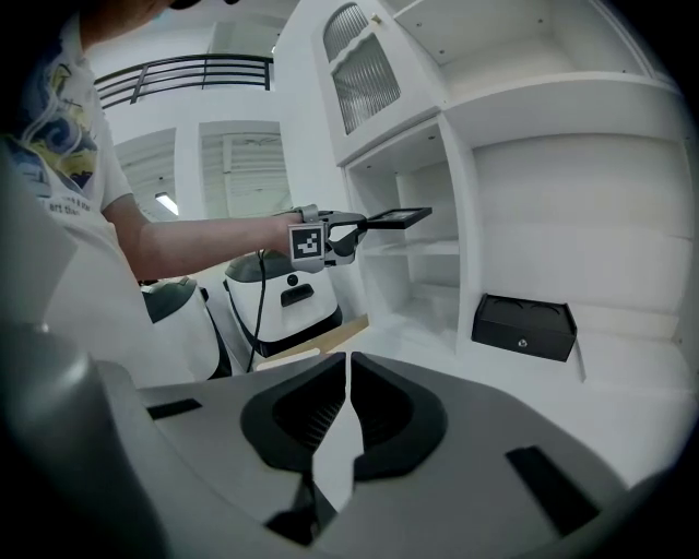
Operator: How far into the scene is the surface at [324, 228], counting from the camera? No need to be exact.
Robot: Around 241 millimetres.
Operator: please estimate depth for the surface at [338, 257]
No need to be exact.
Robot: Maybe 271 millimetres.
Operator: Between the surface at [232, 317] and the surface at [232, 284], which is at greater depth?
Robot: The surface at [232, 317], I'd say.
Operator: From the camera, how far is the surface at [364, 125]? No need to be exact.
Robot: The depth is 293 millimetres.
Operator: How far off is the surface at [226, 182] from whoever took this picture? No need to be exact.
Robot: Close to 2261 millimetres.
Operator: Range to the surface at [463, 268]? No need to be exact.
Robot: About 259 millimetres from the camera.
